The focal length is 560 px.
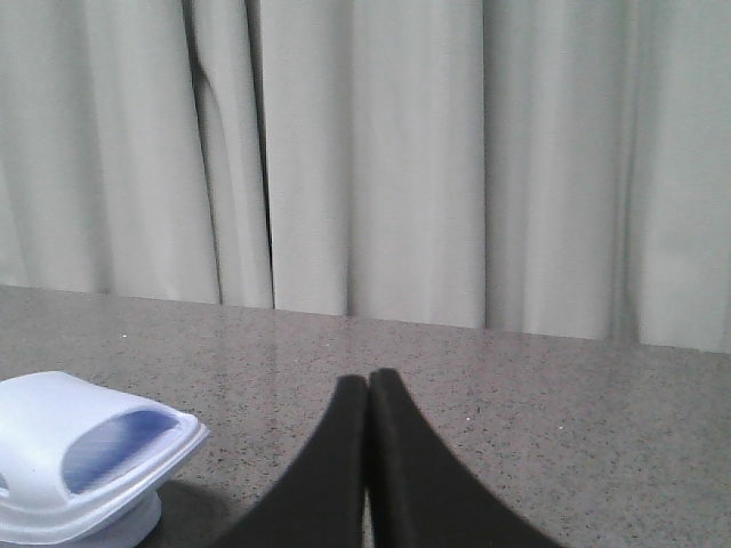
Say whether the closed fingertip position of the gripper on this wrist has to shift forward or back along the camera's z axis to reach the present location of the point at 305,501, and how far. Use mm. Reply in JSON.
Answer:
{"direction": "back", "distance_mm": 47}

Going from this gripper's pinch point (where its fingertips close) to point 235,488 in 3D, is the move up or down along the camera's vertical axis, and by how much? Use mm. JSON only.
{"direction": "down", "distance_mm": 120}

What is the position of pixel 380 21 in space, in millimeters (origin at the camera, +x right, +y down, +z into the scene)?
(12, -267, 622)

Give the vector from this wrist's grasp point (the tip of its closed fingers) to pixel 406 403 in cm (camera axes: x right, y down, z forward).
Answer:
(0.6, -0.7, -2.0)

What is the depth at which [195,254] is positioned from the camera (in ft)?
2.367

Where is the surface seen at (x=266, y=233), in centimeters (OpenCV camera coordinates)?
(-12.9, -3.6, 69.9)

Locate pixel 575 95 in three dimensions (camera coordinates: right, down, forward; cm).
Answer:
(21.0, -17.1, 57.6)

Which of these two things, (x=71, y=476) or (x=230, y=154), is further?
(x=230, y=154)

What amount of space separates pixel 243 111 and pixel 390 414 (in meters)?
0.618

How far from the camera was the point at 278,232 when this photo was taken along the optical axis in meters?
0.683

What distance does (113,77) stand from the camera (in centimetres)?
71.4

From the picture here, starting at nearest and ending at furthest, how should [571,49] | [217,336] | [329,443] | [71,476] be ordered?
[329,443] < [71,476] < [571,49] < [217,336]

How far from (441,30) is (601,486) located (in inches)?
17.73

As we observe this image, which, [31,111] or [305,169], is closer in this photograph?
[305,169]

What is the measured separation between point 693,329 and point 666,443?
21.7 centimetres

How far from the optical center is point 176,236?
72.0cm

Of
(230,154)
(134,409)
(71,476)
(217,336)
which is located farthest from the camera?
(230,154)

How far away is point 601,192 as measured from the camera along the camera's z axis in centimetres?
59.9

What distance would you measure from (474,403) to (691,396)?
195 millimetres

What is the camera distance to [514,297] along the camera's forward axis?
65.2 cm

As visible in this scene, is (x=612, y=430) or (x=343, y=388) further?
(x=612, y=430)

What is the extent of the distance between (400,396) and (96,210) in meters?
0.769

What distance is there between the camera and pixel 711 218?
57.6 cm

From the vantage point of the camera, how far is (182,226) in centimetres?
71.4

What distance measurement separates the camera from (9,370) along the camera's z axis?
54.5 cm

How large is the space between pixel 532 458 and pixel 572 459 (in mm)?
29

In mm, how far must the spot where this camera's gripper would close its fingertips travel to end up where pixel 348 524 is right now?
52
